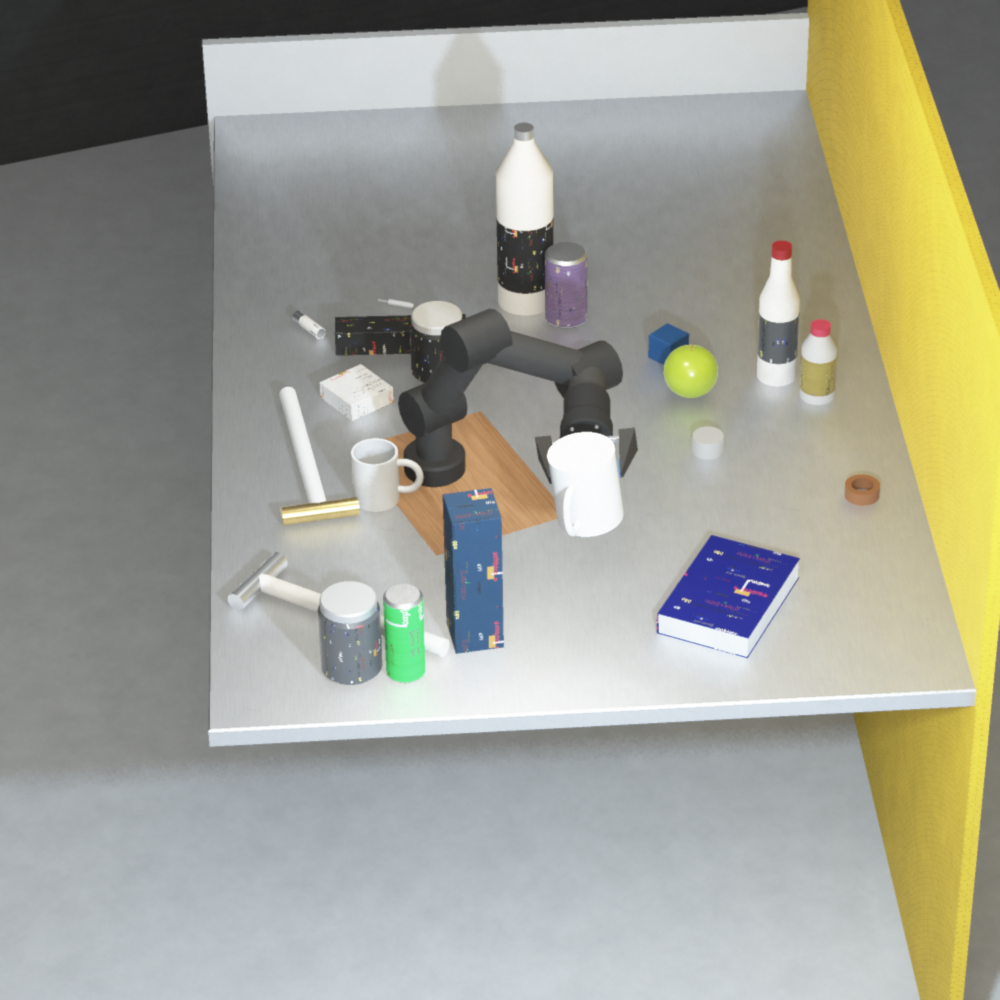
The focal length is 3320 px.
Need depth of the hammer at (309, 473) from the camera. (in feet) No need to be exact.
The camera is separated from the hammer at (309, 473) by 16 ft.

Can you tell if the surface at (205, 543) is closer to the camera than the mug at (585, 484)?
No.

What's the distance to the cylinder at (707, 443) from the camera position? (in feet) No need to be exact.
Looking through the camera, the cylinder at (707, 443) is about 16 ft away.

